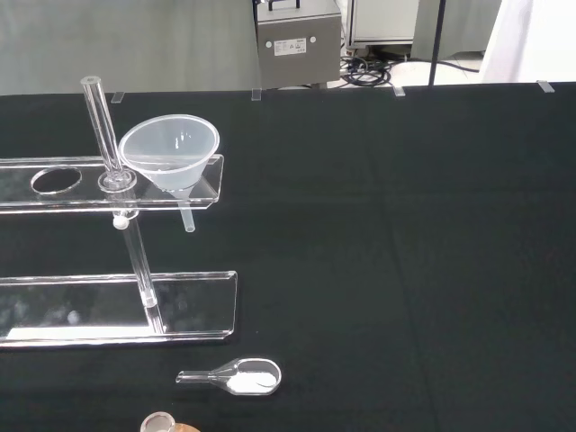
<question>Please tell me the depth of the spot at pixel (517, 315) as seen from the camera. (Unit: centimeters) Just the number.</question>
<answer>63.8</answer>
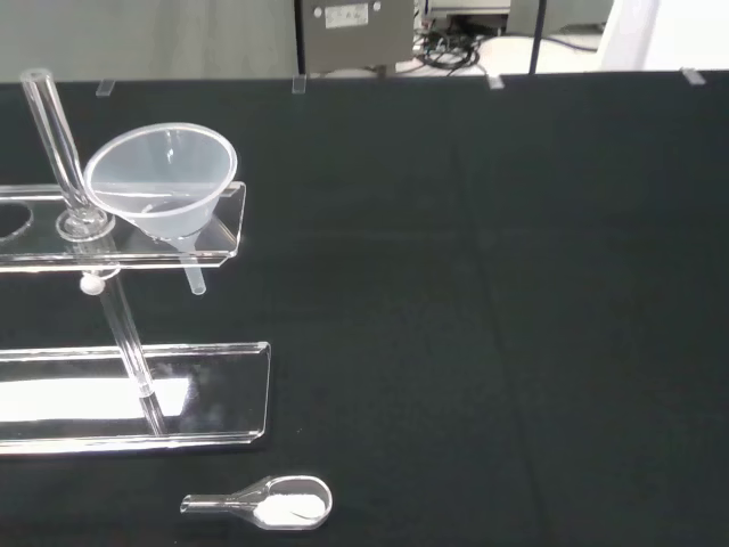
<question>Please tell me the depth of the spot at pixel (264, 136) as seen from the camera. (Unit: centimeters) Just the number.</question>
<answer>86.5</answer>
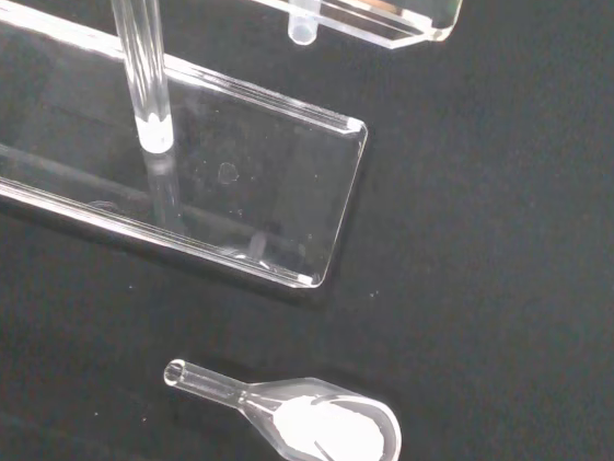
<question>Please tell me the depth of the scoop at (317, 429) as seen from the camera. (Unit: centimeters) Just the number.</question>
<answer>29.4</answer>
